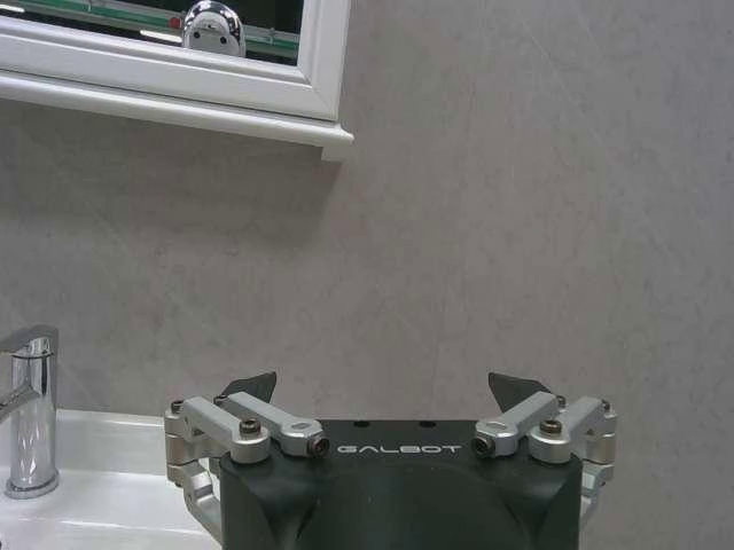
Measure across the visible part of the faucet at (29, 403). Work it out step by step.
Physical size ≈ 18.8 cm
Edges: (29, 328), (29, 497)
Apparent size = 497 - 328 = 169 px
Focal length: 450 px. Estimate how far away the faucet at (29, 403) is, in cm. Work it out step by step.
Depth = focal length × physical size / apparent size = 450 × 18.8 / 169 = 50.1 cm
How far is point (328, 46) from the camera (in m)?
0.45
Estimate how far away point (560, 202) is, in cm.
58.9
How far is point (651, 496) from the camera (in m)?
0.65
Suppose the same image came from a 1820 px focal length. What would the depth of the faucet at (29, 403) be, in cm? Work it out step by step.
Depth = focal length × physical size / apparent size = 1820 × 18.8 / 169 = 202.5 cm
